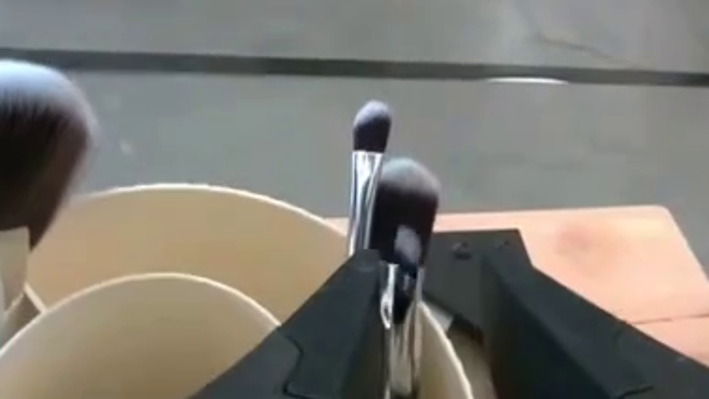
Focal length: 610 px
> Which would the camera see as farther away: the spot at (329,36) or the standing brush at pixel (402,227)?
spot at (329,36)
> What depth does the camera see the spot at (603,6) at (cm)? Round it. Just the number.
209
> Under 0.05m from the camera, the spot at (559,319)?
no
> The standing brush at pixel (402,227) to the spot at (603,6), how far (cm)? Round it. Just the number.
223
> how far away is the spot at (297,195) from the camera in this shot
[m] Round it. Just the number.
1.37
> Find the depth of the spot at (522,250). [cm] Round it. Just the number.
28
